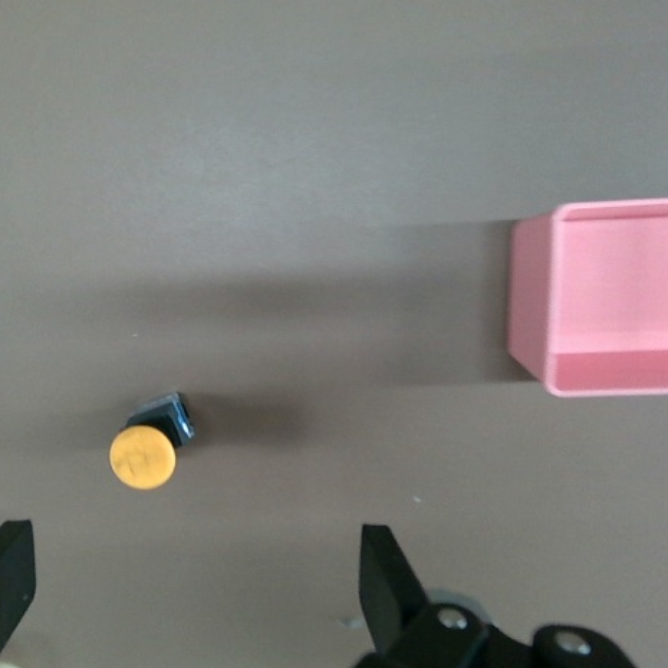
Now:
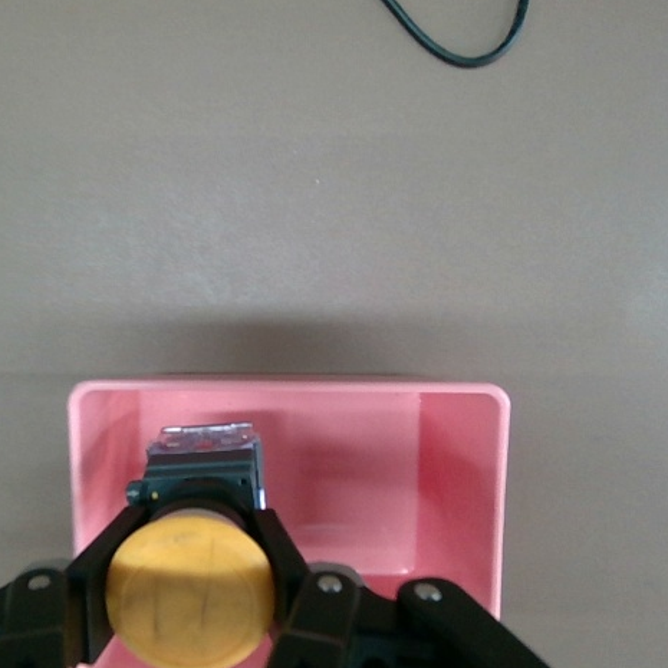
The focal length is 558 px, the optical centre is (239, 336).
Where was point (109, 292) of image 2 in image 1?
[493, 162]
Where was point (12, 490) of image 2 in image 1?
[421, 303]
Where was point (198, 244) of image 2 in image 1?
[557, 125]
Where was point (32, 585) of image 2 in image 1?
on the gripper
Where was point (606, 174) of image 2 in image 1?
out of view
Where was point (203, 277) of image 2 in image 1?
[559, 148]
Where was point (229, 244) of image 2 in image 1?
[578, 123]
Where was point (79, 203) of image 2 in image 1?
[474, 99]
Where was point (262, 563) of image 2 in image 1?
moved
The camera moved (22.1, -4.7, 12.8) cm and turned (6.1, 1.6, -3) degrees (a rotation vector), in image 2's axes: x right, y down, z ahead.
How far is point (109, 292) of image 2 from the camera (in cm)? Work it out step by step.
In image 1: (493, 162)
Lens distortion: small
Corrected for the turn = (493, 162) rotated by (-6.1, -1.6, 3) degrees = (475, 239)
Parallax in x = 475 - 109 = 366 px
Pixels from centre = 475 - 239 = 236 px
Depth = (focal length * move right - pixels from centre * move ahead) / parallax = (558 * 22.1 - 236 * 12.8) / 366 = (12331.8 - 3020.8) / 366 = 9311 / 366 = 25.4 cm
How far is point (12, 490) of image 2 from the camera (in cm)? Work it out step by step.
In image 1: (421, 303)
Lens distortion: small
Corrected for the turn = (421, 303) rotated by (-6.1, -1.6, 3) degrees = (404, 372)
Parallax in x = 404 - 12 = 392 px
Pixels from centre = 404 - 239 = 165 px
Depth = (focal length * move right - pixels from centre * move ahead) / parallax = (558 * 22.1 - 165 * 12.8) / 392 = (12331.8 - 2112) / 392 = 10219.8 / 392 = 26.1 cm
